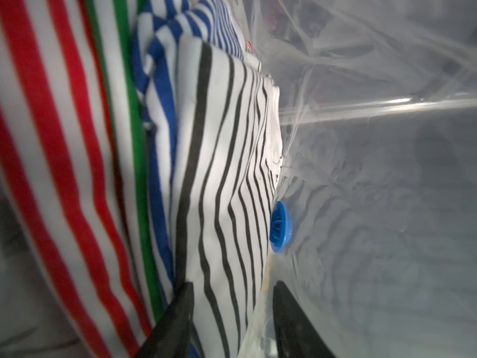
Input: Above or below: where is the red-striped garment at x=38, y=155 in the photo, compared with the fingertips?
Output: above
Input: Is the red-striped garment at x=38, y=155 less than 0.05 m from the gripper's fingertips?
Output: no
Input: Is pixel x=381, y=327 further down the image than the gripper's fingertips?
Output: yes
